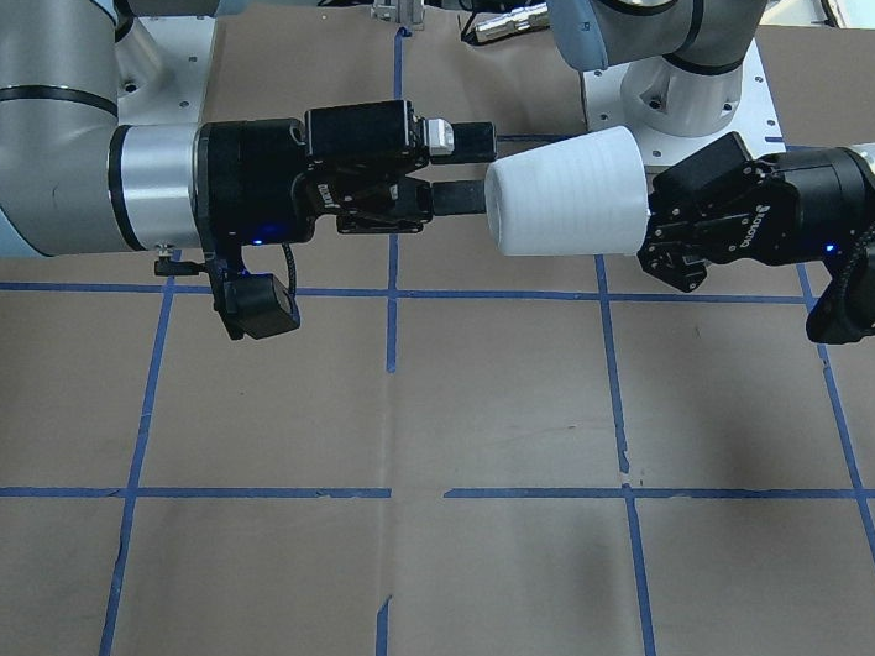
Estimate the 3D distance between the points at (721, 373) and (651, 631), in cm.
29.7
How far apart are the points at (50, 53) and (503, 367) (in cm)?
55.0
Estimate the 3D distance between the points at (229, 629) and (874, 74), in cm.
109.0
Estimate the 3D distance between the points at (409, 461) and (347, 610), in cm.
16.0
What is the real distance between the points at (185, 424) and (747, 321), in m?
0.625
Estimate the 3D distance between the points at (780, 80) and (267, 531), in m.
0.899
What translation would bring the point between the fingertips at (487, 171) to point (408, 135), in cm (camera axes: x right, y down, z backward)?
-4.5, -0.3, 7.1
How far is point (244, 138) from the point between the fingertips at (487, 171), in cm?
14.7
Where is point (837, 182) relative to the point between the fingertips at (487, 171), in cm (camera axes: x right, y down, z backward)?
22.3, 0.4, -1.4
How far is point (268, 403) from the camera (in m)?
0.899
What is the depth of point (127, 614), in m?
0.780
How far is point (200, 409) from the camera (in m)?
0.894
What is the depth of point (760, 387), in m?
0.938
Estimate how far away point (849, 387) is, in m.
0.940
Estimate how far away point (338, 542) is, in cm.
82.8
